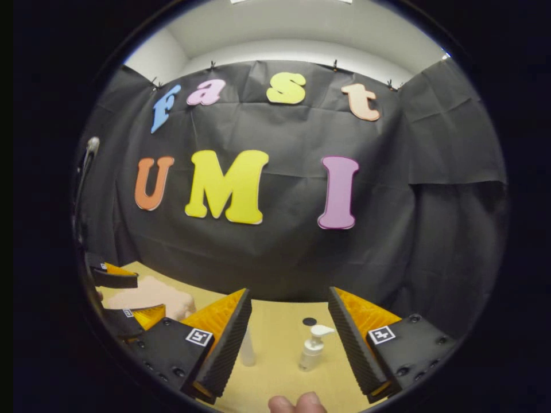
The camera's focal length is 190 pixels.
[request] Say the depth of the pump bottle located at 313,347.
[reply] 11.6 in.
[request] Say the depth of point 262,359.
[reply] 13.9 in.
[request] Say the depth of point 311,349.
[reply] 11.5 in.
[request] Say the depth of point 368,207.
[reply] 30.0 in.
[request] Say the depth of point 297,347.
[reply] 16.7 in.
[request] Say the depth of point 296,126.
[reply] 30.3 in.
